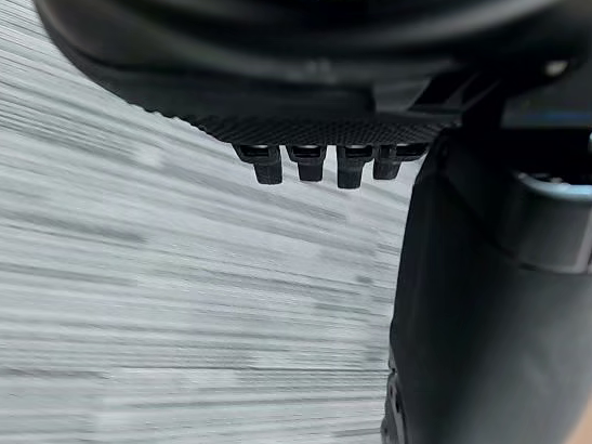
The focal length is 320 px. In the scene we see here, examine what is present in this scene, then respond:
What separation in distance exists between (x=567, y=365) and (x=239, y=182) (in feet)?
2.000

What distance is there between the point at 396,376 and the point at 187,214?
1.821 feet

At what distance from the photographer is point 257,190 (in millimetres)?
644

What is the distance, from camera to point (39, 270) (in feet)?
1.580

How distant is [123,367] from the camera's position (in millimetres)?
505

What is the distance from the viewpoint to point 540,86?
1.69 inches

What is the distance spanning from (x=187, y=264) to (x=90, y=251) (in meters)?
0.137

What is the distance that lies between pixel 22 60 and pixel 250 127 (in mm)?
622

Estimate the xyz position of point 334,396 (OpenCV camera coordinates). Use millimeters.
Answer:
(83, 372, 669)

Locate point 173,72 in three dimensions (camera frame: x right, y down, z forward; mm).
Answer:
(-18, -22, 51)

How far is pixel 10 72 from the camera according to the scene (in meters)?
0.502

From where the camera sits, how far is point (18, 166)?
1.607ft

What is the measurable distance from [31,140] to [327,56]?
1.972 feet

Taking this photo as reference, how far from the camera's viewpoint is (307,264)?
0.675 meters

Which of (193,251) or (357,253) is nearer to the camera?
(193,251)

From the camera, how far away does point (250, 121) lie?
68 mm

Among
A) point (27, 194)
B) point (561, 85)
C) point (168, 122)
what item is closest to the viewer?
point (561, 85)

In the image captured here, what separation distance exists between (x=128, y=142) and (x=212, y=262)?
23.6 cm

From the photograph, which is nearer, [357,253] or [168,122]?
[168,122]

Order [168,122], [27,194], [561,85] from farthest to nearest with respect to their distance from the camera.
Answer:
[168,122] > [27,194] > [561,85]

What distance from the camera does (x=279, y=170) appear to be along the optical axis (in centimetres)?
16.3

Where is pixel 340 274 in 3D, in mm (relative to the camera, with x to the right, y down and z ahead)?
(99, 117, 708)
